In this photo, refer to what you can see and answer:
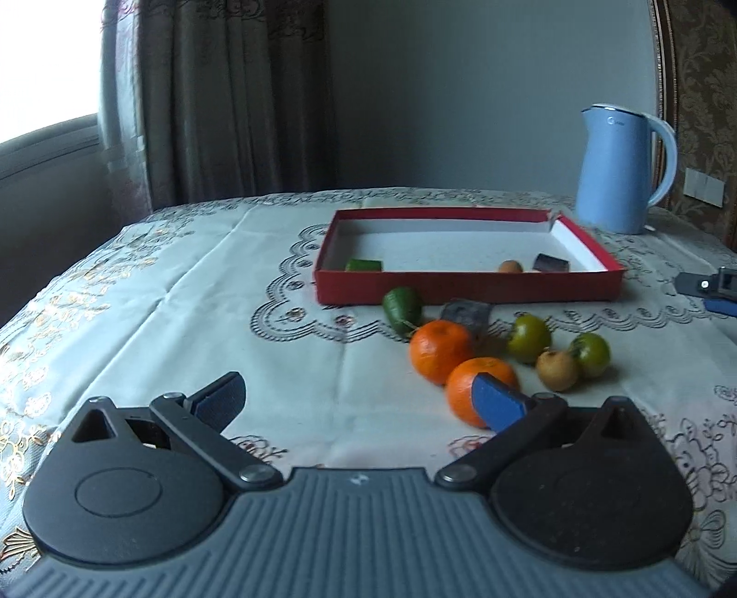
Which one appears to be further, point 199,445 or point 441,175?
point 441,175

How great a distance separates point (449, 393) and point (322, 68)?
1.399 metres

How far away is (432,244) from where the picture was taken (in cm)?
41.8

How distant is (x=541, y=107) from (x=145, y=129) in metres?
1.206

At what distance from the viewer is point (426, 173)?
1.253 meters

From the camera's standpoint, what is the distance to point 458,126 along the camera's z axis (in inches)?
44.08

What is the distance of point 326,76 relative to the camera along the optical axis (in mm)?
1201

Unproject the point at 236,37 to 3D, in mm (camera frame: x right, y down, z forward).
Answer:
(-355, -739, 746)

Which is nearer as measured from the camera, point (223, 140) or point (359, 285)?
point (359, 285)

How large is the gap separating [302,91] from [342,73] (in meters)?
0.206

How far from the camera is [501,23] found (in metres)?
0.848

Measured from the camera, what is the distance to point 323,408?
0.671ft

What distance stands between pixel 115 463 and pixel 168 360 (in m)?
0.215

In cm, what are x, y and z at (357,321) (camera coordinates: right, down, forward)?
(-0.2, 2.4, 28.8)

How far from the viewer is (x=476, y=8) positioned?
2.814ft

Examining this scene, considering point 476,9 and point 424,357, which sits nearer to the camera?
point 424,357

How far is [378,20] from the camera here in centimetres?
102.2

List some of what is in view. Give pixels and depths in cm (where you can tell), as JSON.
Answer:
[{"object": "small brown fruit", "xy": [509, 267]}, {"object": "green fruit", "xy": [401, 308], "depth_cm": 26.0}, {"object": "blue kettle", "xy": [620, 169], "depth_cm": 44.5}, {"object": "red tray", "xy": [460, 288], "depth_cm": 29.0}]
